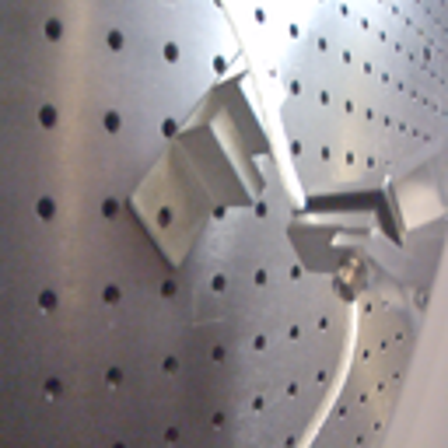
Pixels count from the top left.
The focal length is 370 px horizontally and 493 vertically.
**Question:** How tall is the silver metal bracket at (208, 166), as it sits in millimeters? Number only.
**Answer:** 29

